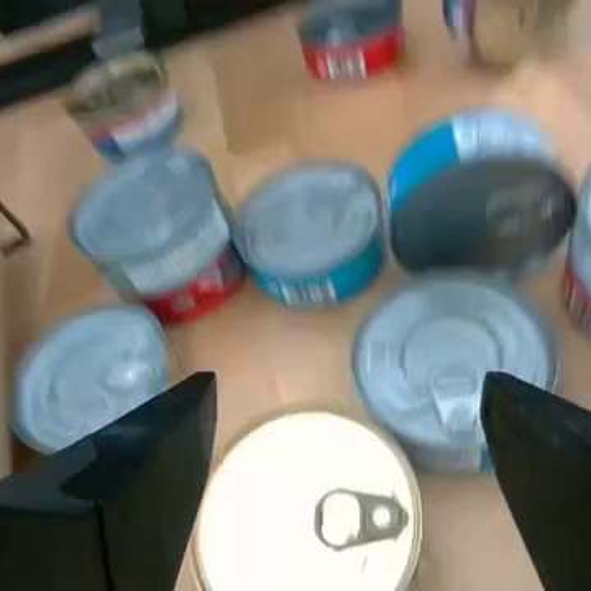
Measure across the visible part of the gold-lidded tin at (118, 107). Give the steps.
Physical span ~ 7.7 cm
Endpoints: (77, 122), (172, 90)
Span in pixels = sqrt((172 - 77)**2 + (122 - 90)**2) = 100 px
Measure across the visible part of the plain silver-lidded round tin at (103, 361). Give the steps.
Physical span ~ 8.2 cm
Endpoints: (14, 413), (159, 330)
Span in pixels = sqrt((159 - 14)**2 + (413 - 330)**2) = 167 px
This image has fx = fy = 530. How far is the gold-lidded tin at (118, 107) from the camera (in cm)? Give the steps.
Depth = focal length * physical span / span in pixels = 530 * 7.7 / 100 = 40.8 cm
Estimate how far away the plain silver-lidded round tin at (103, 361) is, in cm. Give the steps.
Depth = focal length * physical span / span in pixels = 530 * 8.2 / 167 = 26.0 cm
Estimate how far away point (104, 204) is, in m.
0.298
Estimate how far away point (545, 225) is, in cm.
24.8
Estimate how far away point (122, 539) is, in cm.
6.2
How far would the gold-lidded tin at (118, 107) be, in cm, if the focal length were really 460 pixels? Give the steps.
Depth = focal length * physical span / span in pixels = 460 * 7.7 / 100 = 35.4 cm
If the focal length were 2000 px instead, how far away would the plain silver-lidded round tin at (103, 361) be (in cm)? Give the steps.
Depth = focal length * physical span / span in pixels = 2000 * 8.2 / 167 = 98.2 cm
